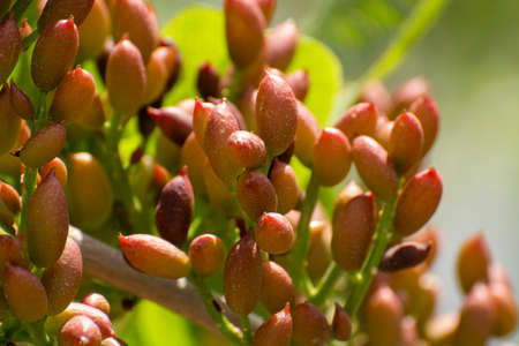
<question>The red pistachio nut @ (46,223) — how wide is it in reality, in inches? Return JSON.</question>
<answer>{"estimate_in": 0.3}</answer>
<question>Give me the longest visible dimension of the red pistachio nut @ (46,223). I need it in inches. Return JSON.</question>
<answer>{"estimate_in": 0.7}</answer>
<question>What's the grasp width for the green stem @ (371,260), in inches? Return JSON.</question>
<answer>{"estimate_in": 0.1}</answer>
